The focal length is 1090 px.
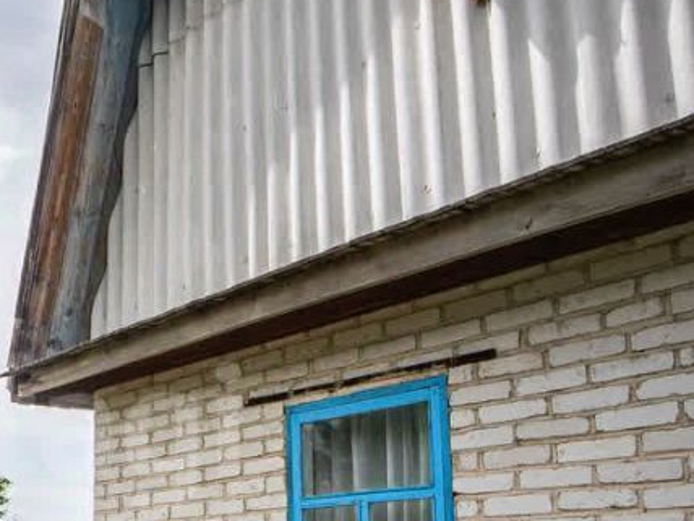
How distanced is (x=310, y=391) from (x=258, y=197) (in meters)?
1.06

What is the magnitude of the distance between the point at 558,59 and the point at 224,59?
226cm

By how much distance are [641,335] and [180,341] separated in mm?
2361

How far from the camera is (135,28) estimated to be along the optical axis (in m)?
6.93

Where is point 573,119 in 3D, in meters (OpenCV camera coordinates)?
(0.82, -0.54, 4.48)

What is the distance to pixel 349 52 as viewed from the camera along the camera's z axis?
17.8 feet

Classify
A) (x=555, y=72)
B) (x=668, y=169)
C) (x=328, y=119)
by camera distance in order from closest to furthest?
(x=668, y=169) → (x=555, y=72) → (x=328, y=119)

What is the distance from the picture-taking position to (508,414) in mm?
4604

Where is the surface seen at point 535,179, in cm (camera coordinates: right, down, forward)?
(63, -29, 410)

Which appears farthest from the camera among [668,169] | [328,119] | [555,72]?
[328,119]

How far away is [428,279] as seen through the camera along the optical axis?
4.77m

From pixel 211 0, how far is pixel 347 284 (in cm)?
246

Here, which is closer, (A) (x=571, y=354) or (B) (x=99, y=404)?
(A) (x=571, y=354)

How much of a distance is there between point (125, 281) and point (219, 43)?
1.58m

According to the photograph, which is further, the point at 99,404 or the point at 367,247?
the point at 99,404

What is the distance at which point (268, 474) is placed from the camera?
563 cm

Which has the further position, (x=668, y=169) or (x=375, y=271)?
(x=375, y=271)

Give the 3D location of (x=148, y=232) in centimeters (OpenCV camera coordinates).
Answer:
(-121, -17, 659)

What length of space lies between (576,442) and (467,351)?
0.63 meters

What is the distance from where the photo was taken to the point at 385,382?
515 centimetres

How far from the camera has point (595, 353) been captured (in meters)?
4.40

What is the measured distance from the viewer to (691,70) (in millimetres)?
4201

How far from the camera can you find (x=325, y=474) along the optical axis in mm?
5389
